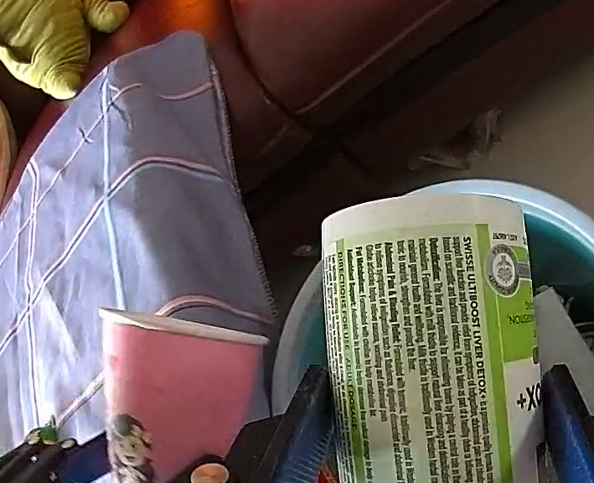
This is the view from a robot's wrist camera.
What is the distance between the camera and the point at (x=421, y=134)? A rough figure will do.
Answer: Approximately 673 millimetres
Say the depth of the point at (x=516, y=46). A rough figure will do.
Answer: Approximately 572 millimetres
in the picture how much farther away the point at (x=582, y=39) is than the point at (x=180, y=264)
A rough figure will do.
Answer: Approximately 231 millimetres
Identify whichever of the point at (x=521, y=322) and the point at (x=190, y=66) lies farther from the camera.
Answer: The point at (x=190, y=66)
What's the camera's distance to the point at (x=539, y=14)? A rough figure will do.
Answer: Approximately 537 millimetres
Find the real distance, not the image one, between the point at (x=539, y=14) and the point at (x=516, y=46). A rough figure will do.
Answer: Approximately 52 millimetres
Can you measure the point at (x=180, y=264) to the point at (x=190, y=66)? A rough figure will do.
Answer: Approximately 298 millimetres
